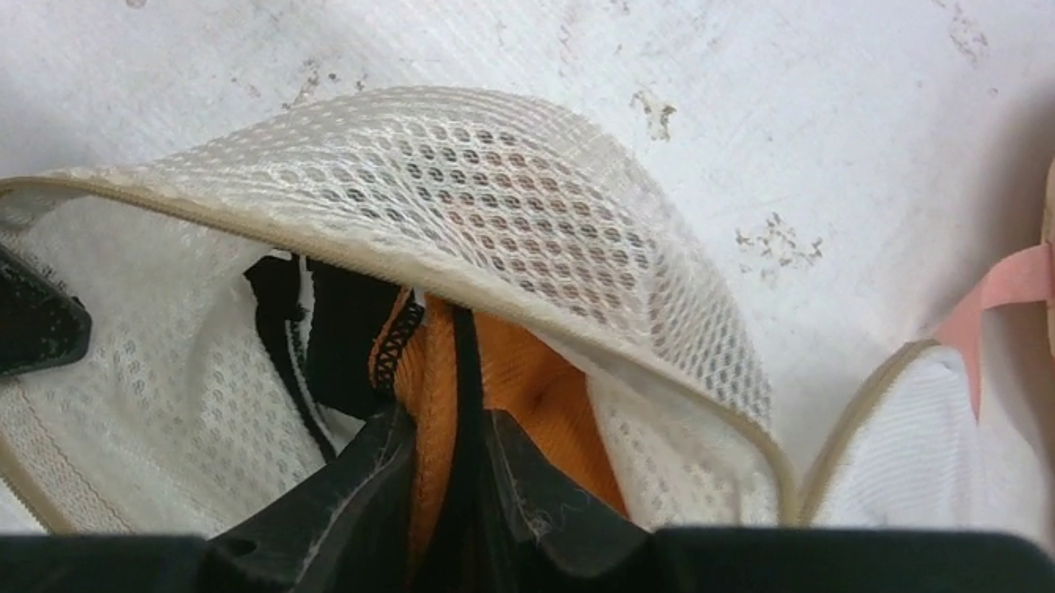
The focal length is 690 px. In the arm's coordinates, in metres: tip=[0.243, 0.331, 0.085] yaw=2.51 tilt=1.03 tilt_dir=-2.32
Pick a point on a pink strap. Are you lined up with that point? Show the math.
Pink strap: pixel (1016, 283)
Going straight down, the gripper lands at: (443, 420)
Error right in the picture ~ 0.228 m
Error up in the picture ~ 0.053 m
Picture right, in the arm's axes = (cos(yaw), sin(yaw)) = (cos(2.51), sin(2.51)) = (-0.807, 0.590)
Picture up, in the arm's axes = (-sin(yaw), cos(yaw)) = (-0.590, -0.807)
Move = error right * picture right + error up * picture up = 0.228 * (-0.807, 0.590) + 0.053 * (-0.590, -0.807) = (-0.215, 0.092) m
New position = tip + move = (0.243, 0.331) + (-0.215, 0.092) = (0.028, 0.423) m
Distance to move = sqrt((-0.215)**2 + 0.092**2) = 0.234 m
Lined up (within 0.02 m)? 0.234 >= 0.02, so no
